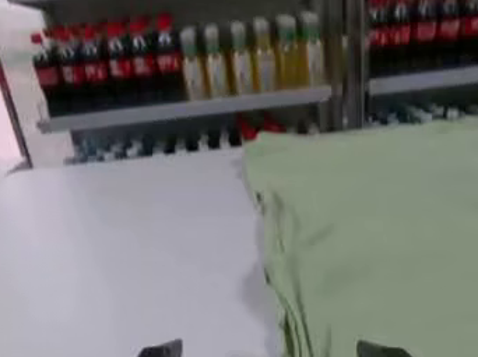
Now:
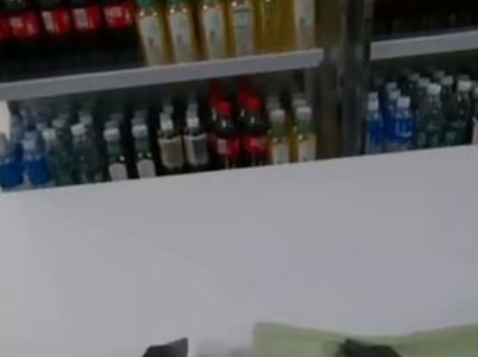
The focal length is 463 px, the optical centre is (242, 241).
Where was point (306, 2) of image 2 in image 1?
[317, 50]
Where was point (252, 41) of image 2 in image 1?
[274, 80]
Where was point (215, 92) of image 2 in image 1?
[243, 122]
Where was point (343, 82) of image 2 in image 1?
[349, 113]
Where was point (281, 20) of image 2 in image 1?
[297, 64]
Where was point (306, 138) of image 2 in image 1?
hidden
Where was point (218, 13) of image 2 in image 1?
[247, 59]
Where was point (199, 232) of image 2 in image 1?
[237, 171]
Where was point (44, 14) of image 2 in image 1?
[111, 63]
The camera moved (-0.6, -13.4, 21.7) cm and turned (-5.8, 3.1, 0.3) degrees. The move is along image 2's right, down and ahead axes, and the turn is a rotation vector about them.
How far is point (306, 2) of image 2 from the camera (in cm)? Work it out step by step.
Same point in image 1: (317, 50)
Lens distortion: small
Corrected for the turn = (317, 50) rotated by (5.8, -3.1, -0.3) degrees = (293, -6)
Shift in x = 293 - 306 = -13 px
Pixels from centre = 293 - 242 = 51 px
Depth = (focal length × move right - pixels from centre × move ahead) / shift = (463 × (-0.6) - 51 × 21.7) / (-13) = (-277.8 - 1106.7) / (-13) = -1384.5 / (-13) = 106.5 cm
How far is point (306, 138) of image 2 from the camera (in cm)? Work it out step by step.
Same point in image 1: hidden, so can't triangulate
Depth by eye ≈ 121.9 cm
